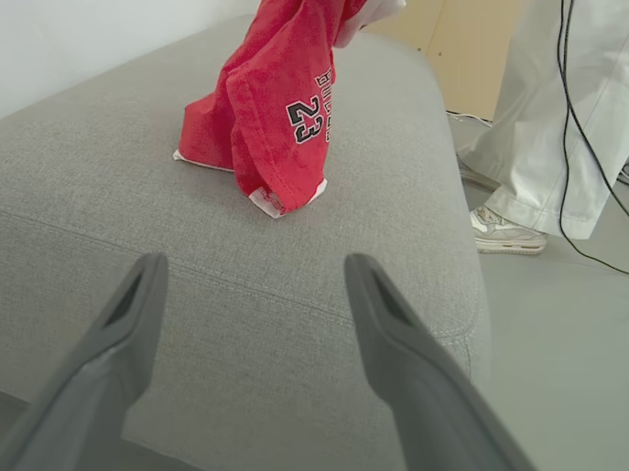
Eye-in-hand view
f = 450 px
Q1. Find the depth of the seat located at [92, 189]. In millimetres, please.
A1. 369 mm

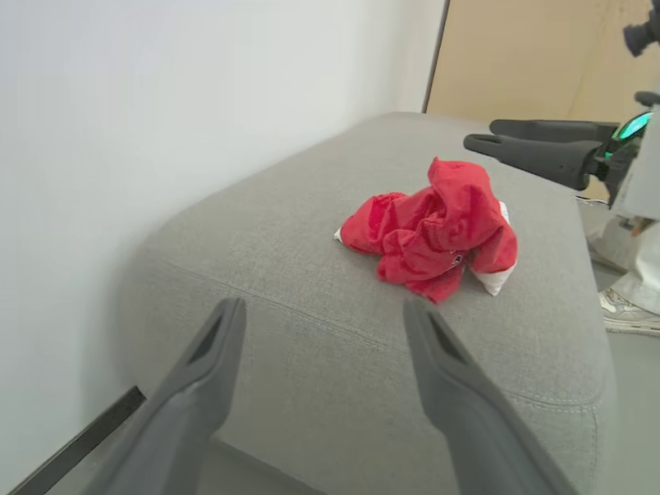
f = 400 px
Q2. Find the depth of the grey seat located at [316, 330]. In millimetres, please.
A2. 390 mm

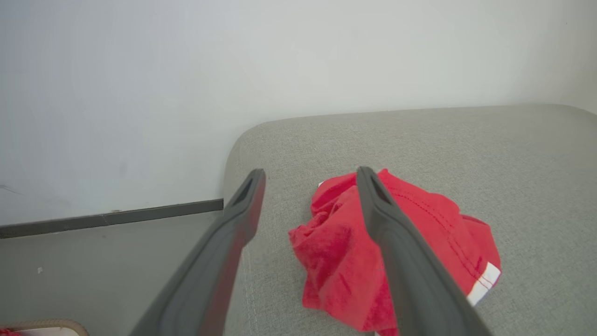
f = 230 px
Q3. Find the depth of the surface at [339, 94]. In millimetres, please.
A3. 502 mm

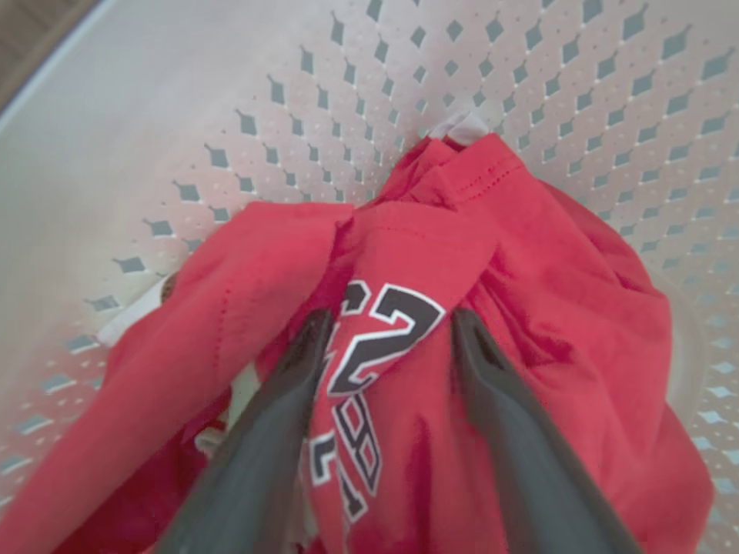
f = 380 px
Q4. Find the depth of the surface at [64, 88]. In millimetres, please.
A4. 83 mm

